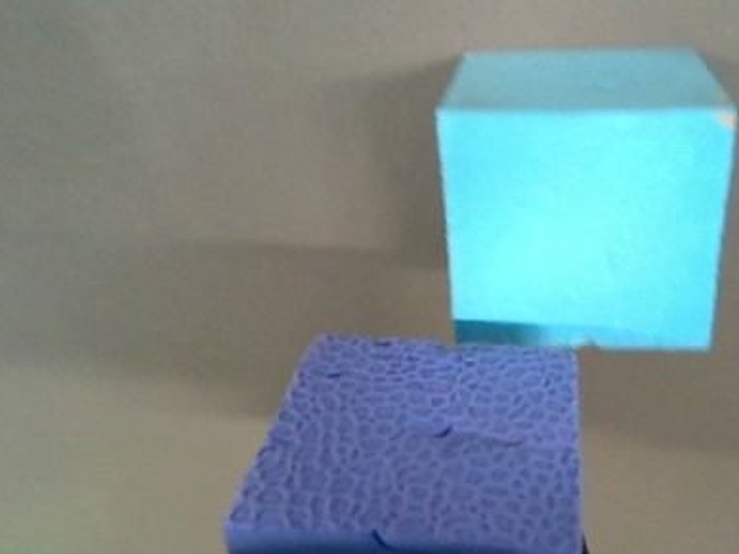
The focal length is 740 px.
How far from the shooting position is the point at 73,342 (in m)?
0.28

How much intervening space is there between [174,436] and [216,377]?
0.04m

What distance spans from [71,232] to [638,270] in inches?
7.33

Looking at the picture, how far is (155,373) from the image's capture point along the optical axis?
280 millimetres

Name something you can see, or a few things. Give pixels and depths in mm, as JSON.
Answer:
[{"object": "purple block", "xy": [415, 524], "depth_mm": 115}, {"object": "light blue block", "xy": [587, 199], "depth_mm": 153}]

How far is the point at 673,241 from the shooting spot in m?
0.15

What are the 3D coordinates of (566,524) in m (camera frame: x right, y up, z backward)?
(0.031, -0.039, -0.114)

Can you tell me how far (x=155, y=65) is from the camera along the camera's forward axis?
22.3 cm

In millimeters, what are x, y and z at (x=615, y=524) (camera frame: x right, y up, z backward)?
(93, -94, -270)

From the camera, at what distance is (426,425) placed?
13.7 cm

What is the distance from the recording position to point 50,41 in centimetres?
22.7

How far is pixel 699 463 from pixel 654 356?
0.164 ft

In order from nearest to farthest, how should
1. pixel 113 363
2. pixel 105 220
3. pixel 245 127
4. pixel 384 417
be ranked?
pixel 384 417 < pixel 245 127 < pixel 105 220 < pixel 113 363

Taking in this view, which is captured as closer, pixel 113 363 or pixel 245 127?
pixel 245 127

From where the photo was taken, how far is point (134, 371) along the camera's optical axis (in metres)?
0.28

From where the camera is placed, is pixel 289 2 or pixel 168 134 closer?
pixel 289 2

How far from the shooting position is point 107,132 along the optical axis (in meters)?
0.24

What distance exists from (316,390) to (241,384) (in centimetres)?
13.2
